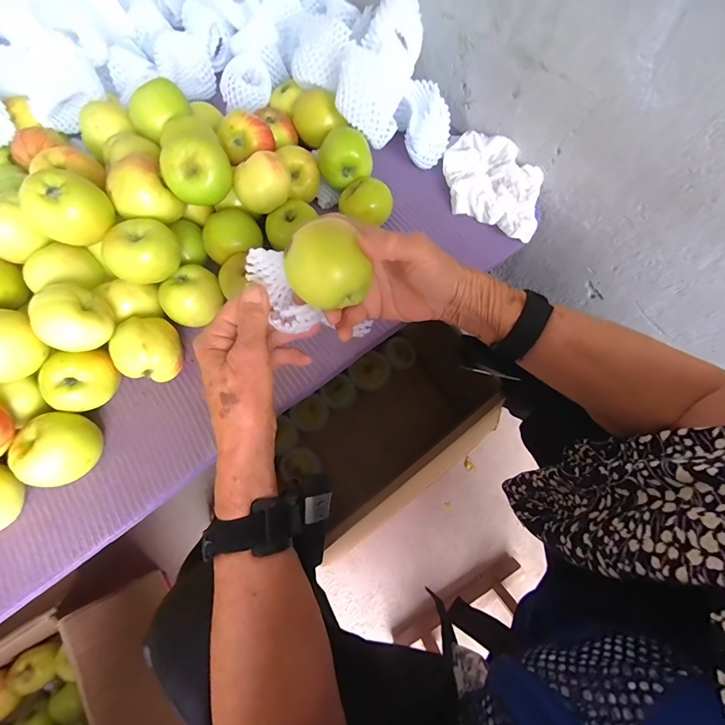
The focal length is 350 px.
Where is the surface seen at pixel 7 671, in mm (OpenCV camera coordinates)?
(-522, 454, 512)

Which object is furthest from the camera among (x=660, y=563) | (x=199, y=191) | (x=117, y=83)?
(x=117, y=83)

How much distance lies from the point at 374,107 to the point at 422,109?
56mm

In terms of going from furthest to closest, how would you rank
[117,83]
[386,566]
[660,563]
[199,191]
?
[386,566], [117,83], [199,191], [660,563]

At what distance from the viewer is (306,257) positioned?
0.236 metres

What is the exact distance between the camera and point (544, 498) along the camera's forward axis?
347 millimetres

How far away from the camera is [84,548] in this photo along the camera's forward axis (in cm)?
32.5

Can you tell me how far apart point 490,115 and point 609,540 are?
48.2cm

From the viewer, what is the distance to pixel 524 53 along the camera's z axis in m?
0.369

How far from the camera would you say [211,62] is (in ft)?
1.688

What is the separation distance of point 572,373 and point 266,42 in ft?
1.888

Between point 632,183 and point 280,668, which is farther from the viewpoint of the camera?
point 632,183

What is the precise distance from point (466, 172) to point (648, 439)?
35.7 cm

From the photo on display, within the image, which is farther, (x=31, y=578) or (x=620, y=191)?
(x=620, y=191)

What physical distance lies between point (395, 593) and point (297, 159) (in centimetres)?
74.7

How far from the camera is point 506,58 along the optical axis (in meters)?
0.388

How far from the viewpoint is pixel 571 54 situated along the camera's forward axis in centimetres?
33.3

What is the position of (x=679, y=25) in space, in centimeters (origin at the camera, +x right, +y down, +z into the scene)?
(24.4, -25.9, 26.8)

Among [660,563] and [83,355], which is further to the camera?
[83,355]

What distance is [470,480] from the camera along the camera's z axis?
741mm

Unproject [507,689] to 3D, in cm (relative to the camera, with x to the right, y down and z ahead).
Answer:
(10.2, 23.1, 24.6)

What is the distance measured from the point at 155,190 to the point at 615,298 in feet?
1.789

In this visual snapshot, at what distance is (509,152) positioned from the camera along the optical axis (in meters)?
0.437
